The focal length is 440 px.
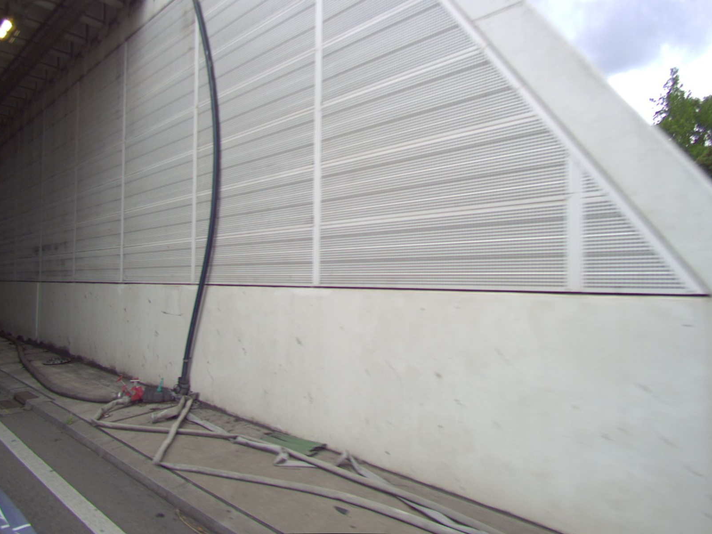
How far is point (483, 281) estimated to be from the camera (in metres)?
2.79

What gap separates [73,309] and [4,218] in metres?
5.41

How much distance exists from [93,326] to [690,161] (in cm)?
742

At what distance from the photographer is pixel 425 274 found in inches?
119

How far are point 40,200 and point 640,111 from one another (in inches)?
403

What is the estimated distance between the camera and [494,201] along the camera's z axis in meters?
2.77

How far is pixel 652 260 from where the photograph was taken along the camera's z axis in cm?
223

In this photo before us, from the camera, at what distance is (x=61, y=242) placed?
7871 millimetres

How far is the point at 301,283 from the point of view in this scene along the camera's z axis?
12.6ft

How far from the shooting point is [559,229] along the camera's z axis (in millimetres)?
2512

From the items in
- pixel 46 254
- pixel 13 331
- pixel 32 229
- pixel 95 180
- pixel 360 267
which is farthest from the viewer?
pixel 13 331

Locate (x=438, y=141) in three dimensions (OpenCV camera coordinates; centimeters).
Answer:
(55, -82, 300)

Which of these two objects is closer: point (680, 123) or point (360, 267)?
point (680, 123)

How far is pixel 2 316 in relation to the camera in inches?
417

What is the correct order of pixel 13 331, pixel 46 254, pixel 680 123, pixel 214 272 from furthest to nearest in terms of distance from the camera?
pixel 13 331, pixel 46 254, pixel 214 272, pixel 680 123

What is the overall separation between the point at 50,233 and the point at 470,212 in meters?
8.64

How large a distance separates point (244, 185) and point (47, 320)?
650 cm

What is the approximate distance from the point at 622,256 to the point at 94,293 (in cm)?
705

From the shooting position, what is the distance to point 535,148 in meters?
2.58

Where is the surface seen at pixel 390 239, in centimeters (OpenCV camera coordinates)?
(25, -20, 322)

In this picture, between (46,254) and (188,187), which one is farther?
(46,254)

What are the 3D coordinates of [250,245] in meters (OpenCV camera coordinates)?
(-1.03, -0.20, 4.28)

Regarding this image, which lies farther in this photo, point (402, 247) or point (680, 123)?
point (402, 247)
